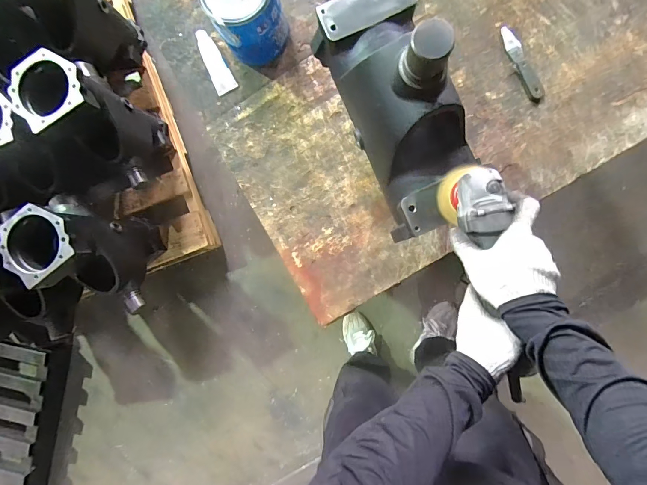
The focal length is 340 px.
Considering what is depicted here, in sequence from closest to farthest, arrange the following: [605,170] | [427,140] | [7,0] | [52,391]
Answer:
1. [427,140]
2. [7,0]
3. [605,170]
4. [52,391]

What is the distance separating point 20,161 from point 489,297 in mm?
1163

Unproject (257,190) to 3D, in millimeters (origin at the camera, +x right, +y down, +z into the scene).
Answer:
(-160, -127, 828)

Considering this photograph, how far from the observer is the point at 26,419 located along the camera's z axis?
1.32 metres

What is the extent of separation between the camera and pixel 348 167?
0.81m

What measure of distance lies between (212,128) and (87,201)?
0.60m

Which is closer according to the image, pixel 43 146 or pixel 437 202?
pixel 437 202

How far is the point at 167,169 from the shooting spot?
1191 mm

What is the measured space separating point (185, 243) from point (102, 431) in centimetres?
91.6

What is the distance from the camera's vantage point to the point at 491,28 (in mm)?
786

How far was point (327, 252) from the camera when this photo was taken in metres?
0.82

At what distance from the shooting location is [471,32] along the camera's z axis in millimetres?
790

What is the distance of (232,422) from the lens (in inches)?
53.63

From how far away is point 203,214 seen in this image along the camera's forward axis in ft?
4.13

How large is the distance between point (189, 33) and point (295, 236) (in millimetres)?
567

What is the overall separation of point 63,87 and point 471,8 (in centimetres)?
99.5

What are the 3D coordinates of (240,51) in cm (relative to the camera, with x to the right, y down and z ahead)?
(-19.4, -44.5, 79.3)

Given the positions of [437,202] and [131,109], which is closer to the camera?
[437,202]

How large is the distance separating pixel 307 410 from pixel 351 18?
127.7 cm

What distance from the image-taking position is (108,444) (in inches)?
55.00

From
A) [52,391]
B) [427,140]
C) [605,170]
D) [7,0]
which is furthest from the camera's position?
[52,391]

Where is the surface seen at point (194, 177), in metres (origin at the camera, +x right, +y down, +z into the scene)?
(-0.513, -0.258, 1.351)

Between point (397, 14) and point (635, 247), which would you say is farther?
point (635, 247)
